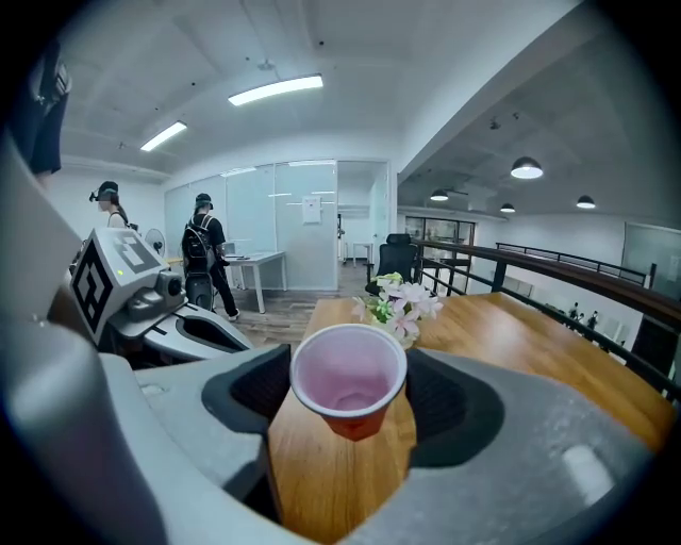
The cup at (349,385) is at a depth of 105 mm.
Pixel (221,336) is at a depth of 142 mm.
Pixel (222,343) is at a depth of 143 mm.
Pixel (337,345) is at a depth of 106 mm.
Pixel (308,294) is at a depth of 2902 mm.
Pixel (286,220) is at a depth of 2808 mm.
